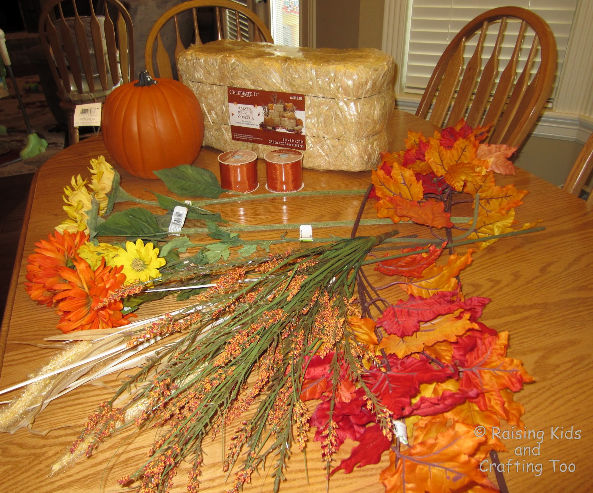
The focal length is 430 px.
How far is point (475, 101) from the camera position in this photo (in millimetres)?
1275

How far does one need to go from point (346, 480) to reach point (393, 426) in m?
0.08

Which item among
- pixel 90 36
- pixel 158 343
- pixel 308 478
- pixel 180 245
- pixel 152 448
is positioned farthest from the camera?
pixel 90 36

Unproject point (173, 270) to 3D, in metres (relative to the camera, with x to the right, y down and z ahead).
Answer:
(-0.19, 0.04, 0.68)

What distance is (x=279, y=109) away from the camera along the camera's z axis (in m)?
1.04

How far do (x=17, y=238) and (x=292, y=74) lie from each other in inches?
82.7

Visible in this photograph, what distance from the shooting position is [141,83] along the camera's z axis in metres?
1.01

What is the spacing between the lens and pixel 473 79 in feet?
4.28

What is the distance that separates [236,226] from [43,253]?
32 cm

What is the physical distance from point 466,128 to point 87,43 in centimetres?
195

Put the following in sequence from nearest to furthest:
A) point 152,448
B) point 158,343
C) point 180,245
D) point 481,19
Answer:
point 152,448
point 158,343
point 180,245
point 481,19

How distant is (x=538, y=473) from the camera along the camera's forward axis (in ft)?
1.50

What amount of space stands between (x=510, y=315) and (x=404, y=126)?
0.80m

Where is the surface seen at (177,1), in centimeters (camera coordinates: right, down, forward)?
(-86, -176, 313)

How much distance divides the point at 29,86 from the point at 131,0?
2690mm

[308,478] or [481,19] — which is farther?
[481,19]

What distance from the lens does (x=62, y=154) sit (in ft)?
3.99

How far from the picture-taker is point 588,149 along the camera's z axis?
3.13 ft

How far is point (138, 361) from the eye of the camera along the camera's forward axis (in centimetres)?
56

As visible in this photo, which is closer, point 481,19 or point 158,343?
point 158,343

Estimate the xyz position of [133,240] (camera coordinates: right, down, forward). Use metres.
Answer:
(-0.29, -0.01, 0.78)

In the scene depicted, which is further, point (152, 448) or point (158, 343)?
point (158, 343)

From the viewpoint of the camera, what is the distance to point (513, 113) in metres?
1.15
